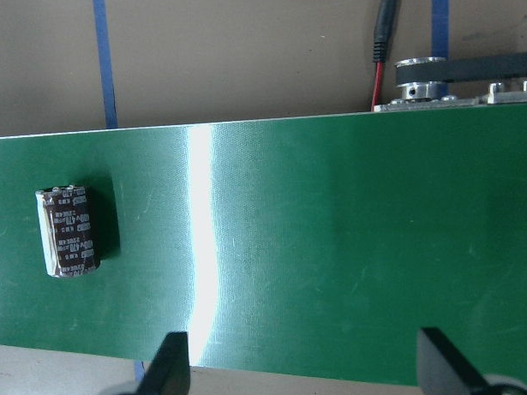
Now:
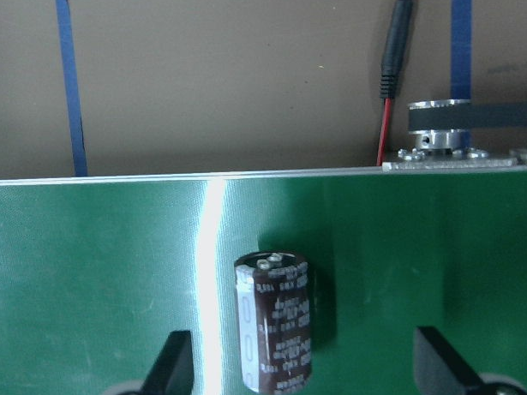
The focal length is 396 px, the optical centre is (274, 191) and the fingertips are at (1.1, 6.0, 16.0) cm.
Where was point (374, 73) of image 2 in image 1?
[368, 41]
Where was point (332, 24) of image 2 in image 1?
[332, 0]
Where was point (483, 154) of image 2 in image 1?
[453, 97]
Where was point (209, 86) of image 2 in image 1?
[227, 55]
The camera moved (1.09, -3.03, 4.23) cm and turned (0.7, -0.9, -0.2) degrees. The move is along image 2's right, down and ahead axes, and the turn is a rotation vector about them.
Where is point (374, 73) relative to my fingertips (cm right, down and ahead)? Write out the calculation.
In image 1: (368, 41)
Lens distortion: small
With the camera's turn undone = (368, 41) rotated by (-0.7, 0.9, 0.2) degrees = (375, 46)
Disparity in y = 46 − 73 = -27 px
Pixels from centre = 46 − 191 = -145 px
Depth = (focal length × move down − pixels from centre × move ahead) ÷ disparity = (396 × (-3.03) − (-145) × 4.23) ÷ (-27) = (-1199.88 − (-613.35)) ÷ (-27) = -586.53 ÷ (-27) = 21.7 cm
Right of the camera = (x − centre x) × depth ÷ focal length = (374 − 274) × 21.7 ÷ 396 = 5.5 cm
Down from the camera = (y − centre y) × depth ÷ focal length = (73 − 191) × 21.7 ÷ 396 = -6.5 cm
From the fingertips = (right, down, depth) − fingertips = (5.5, -6.5, 21.7) − (1.1, 6.0, 16.0) = (4.4, -12.5, 5.7) cm
If I closed now, would that point be between the fingertips? no
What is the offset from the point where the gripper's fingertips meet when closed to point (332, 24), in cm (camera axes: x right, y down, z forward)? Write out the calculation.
In image 1: (332, 0)
Lens distortion: small
With the camera's turn undone = (332, 0) rotated by (-0.7, 0.9, 0.2) degrees = (339, 6)
Disparity in y = 6 − 24 = -18 px
Pixels from centre = 6 − 191 = -185 px
Depth = (focal length × move down − pixels from centre × move ahead) ÷ disparity = (396 × (-3.03) − (-185) × 4.23) ÷ (-18) = (-1199.88 − (-782.55)) ÷ (-18) = -417.33 ÷ (-18) = 23.2 cm
Right of the camera = (x − centre x) × depth ÷ focal length = (332 − 274) × 23.2 ÷ 396 = 3.4 cm
Down from the camera = (y − centre y) × depth ÷ focal length = (24 − 191) × 23.2 ÷ 396 = -9.8 cm
From the fingertips = (right, down, depth) − fingertips = (3.4, -9.8, 23.2) − (1.1, 6.0, 16.0) = (2.3, -15.8, 7.2) cm
If I closed now, would that point be between the fingertips? no
